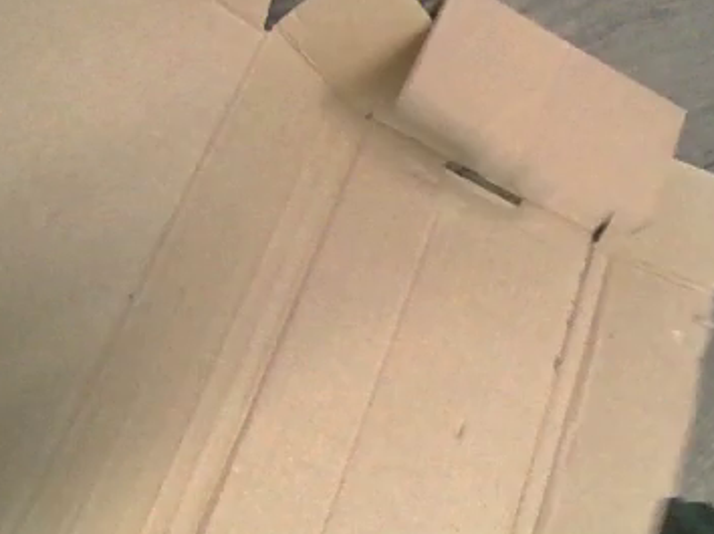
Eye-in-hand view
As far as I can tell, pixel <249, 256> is 24.3 centimeters from the camera.
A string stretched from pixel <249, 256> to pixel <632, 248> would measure 14.0 centimeters.
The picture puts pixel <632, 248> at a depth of 28.9 centimeters.
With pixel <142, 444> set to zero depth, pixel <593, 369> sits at 5.4 centimeters.
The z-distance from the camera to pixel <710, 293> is 29.7 centimeters.
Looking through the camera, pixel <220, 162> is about 24.5 centimeters away.
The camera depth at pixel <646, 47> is 31.8 centimeters.
